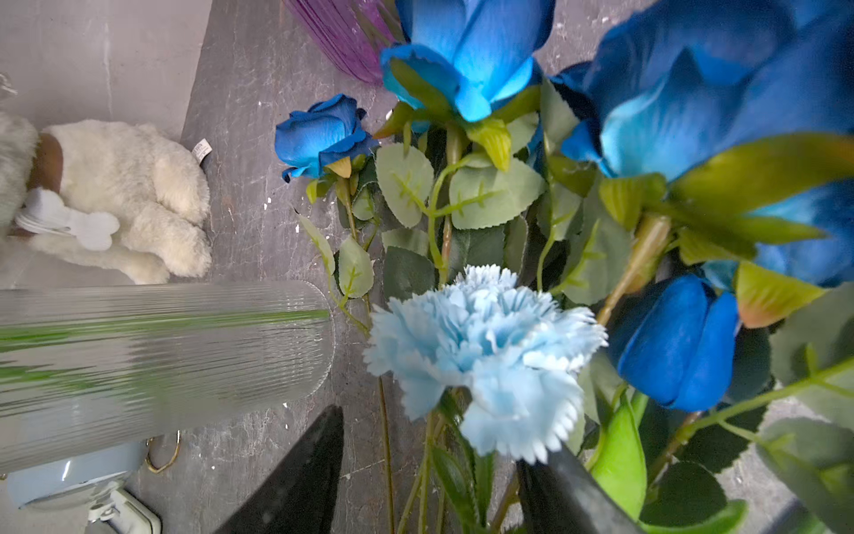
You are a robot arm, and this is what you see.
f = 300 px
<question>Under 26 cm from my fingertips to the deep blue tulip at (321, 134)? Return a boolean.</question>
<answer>True</answer>
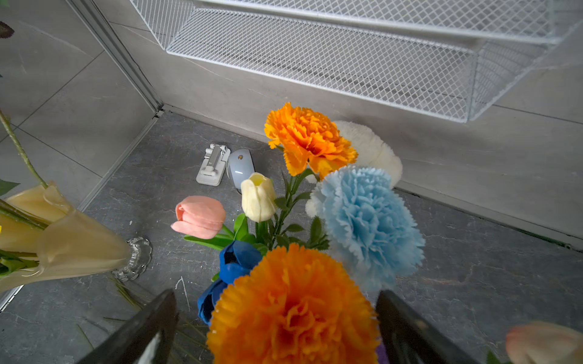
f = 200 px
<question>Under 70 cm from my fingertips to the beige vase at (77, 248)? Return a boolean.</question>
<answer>True</answer>
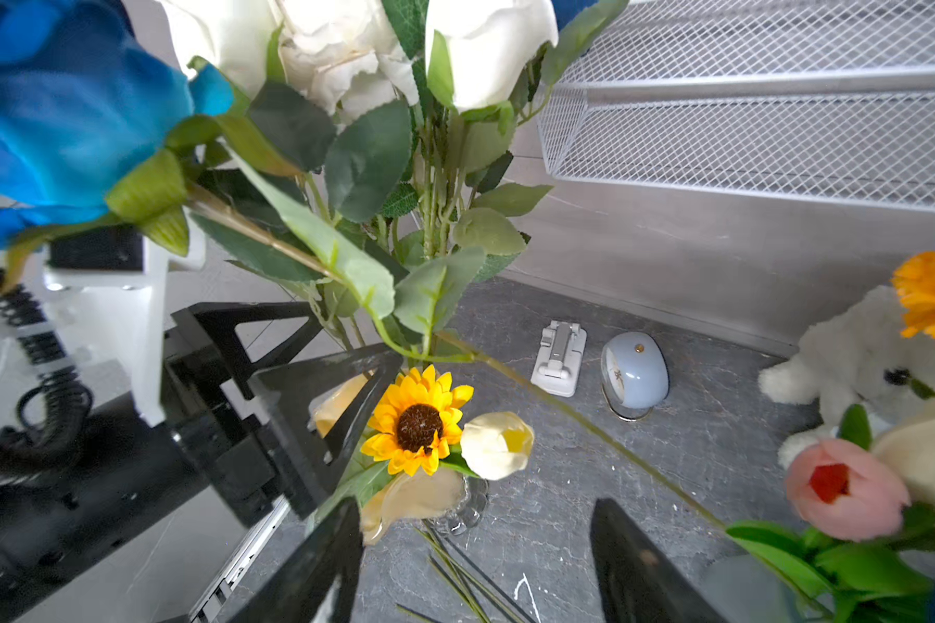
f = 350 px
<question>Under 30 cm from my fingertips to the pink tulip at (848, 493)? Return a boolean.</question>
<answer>True</answer>
